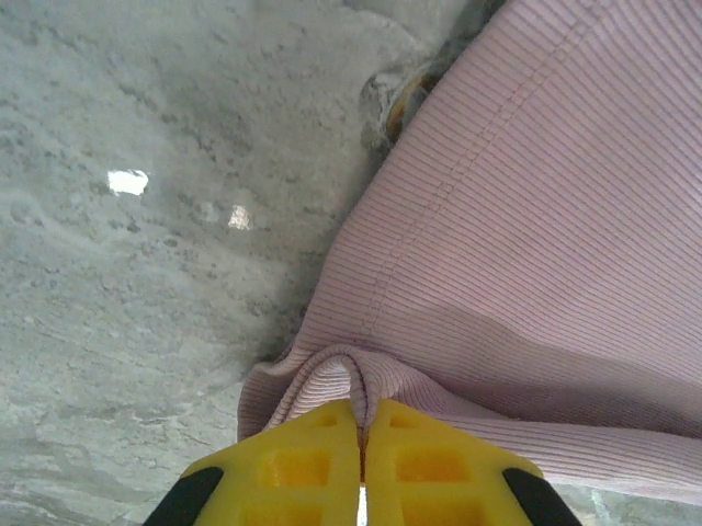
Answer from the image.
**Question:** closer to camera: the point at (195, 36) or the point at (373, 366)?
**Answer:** the point at (195, 36)

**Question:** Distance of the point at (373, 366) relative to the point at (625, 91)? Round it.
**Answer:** 3 in

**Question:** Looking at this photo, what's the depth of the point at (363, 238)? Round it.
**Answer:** 4 in

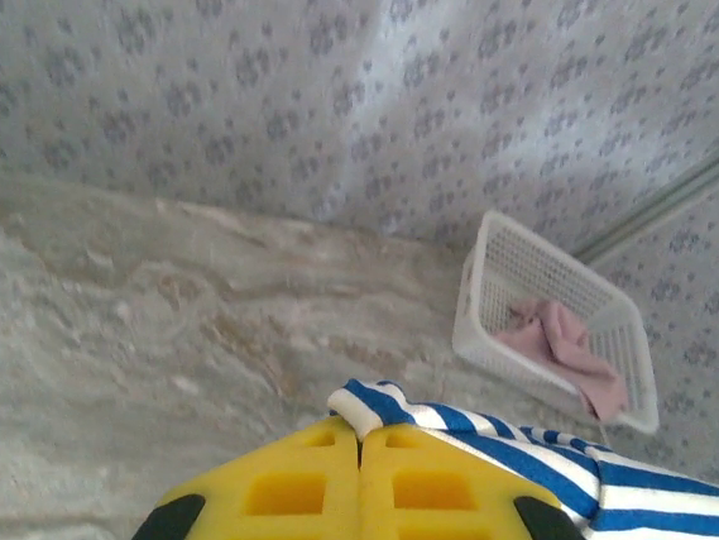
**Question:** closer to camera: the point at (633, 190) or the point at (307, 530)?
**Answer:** the point at (307, 530)

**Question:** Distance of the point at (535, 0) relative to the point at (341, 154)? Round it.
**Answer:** 11 in

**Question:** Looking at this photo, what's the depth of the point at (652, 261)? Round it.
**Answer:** 34 in

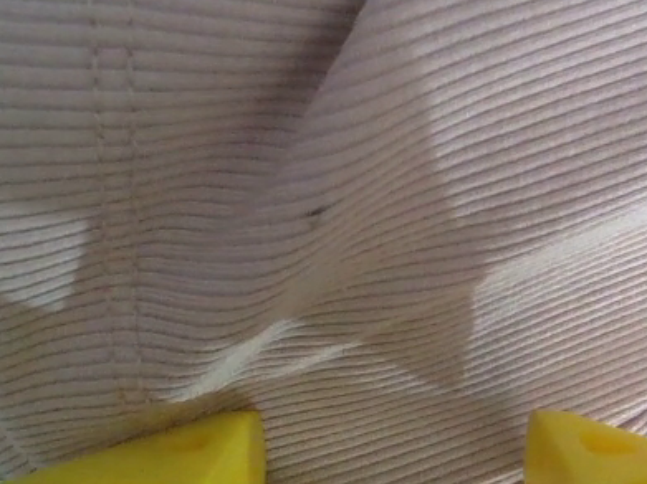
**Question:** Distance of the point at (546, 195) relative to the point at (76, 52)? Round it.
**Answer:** 2 in

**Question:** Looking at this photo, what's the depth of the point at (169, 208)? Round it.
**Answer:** 3 in

